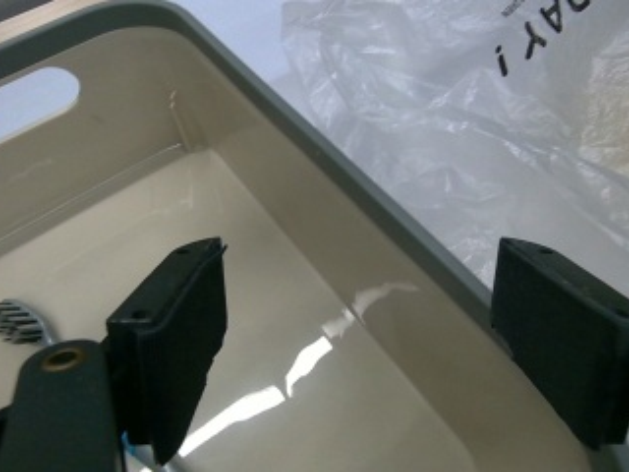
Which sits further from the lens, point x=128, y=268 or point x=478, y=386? Point x=128, y=268
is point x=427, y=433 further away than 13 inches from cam No
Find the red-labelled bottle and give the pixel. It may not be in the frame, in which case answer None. None
